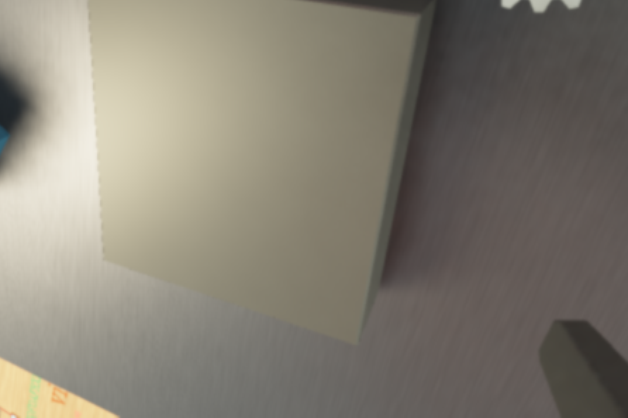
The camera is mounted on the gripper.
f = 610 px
How far apart are the fingertips and the box at (254, 130)?
9.7 cm.
Is the point at (361, 277) sitting left or right of the fingertips?
Right.
Tell me how much farther the gripper must advance to line up with the point at (361, 277).
6.9 cm.
What advance is still needed to bring the fingertips level with the point at (42, 4)?
17.0 cm.
Does reaching the point at (42, 4) mean moving the hand left or right?
Left.
